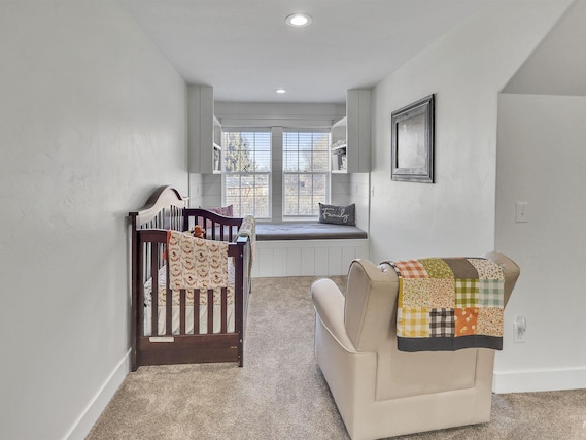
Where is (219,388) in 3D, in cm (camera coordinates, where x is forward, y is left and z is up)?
(237, 43, -98)

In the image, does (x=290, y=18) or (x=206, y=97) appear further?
(x=206, y=97)

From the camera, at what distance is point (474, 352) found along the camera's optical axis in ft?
6.26

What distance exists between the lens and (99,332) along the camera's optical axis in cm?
213

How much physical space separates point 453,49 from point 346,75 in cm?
151

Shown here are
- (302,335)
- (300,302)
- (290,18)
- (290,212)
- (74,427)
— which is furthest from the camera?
(290,212)

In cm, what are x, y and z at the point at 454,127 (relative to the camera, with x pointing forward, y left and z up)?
(280, -111, 63)

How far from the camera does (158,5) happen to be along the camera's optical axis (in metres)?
2.47

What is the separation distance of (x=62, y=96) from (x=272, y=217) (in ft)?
14.1

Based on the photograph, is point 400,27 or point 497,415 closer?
point 497,415

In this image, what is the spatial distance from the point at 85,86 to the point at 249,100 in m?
3.81

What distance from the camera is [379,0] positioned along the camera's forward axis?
7.86 feet

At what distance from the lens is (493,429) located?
1992mm

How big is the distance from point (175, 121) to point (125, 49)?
157cm

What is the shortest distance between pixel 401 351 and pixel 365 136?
351 cm

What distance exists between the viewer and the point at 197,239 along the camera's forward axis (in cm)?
254

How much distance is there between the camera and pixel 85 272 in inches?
76.8

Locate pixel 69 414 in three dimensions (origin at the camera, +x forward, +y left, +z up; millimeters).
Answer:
(1782, 982, -855)

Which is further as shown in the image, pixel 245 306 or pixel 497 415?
pixel 245 306

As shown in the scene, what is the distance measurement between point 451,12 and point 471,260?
5.55 ft

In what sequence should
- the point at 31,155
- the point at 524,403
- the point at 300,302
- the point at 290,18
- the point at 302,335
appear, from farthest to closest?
the point at 300,302 > the point at 302,335 > the point at 290,18 > the point at 524,403 > the point at 31,155

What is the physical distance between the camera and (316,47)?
10.8ft

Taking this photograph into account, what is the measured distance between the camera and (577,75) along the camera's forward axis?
2.17m
